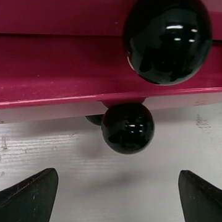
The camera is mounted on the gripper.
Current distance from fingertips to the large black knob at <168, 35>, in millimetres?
95 millimeters
